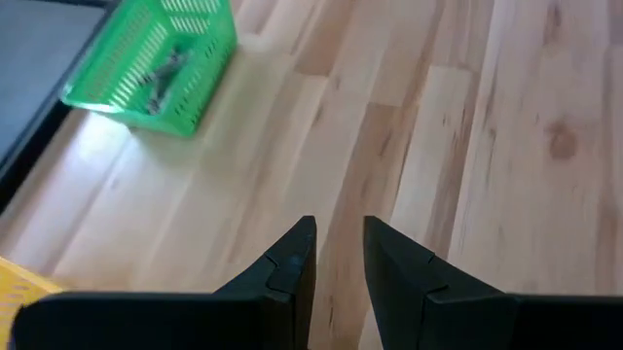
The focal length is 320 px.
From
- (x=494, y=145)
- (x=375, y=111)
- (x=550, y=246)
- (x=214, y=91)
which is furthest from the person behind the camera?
(x=214, y=91)

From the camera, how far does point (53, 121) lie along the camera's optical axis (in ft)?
1.112

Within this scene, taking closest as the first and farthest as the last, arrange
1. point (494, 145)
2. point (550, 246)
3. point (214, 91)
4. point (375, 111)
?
point (550, 246) < point (494, 145) < point (375, 111) < point (214, 91)

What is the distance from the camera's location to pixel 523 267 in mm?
210

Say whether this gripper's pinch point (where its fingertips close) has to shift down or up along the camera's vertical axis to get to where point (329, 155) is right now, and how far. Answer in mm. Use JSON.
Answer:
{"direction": "up", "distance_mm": 38}

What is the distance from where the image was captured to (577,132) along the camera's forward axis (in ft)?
0.779

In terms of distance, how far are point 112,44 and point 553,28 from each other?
41.1 cm

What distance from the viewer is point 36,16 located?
0.434 m

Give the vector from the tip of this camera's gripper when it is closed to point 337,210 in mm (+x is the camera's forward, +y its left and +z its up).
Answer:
(140, -9, -7)

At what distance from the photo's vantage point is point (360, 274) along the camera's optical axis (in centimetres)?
22.8

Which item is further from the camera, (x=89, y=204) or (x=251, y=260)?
(x=89, y=204)

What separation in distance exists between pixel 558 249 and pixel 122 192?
35.6cm

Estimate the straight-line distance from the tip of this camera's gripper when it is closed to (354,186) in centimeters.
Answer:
14.7

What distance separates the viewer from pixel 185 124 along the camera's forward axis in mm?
286

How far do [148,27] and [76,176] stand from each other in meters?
0.172

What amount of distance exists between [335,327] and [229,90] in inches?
9.37

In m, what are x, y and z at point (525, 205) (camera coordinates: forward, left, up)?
(0.225, -0.152, -0.020)

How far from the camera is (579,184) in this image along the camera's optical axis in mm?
223

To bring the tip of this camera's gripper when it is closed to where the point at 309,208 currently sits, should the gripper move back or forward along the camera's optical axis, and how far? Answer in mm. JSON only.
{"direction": "forward", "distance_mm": 144}

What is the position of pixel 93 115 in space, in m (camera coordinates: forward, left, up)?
(0.341, 0.239, 0.068)

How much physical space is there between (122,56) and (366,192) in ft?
0.915

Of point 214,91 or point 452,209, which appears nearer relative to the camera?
point 452,209

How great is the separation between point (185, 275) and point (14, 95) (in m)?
0.332

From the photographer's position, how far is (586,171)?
0.226m

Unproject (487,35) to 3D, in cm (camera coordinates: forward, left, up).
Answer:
(28.6, -15.9, 13.1)

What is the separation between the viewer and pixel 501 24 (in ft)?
0.944

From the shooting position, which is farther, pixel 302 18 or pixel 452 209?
pixel 302 18
